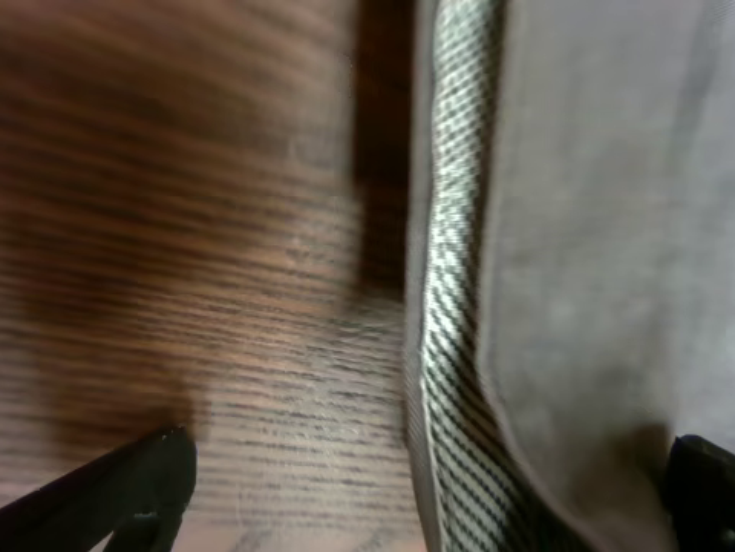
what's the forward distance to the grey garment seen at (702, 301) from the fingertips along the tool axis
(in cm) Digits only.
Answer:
3.8
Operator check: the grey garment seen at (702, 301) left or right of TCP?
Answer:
right
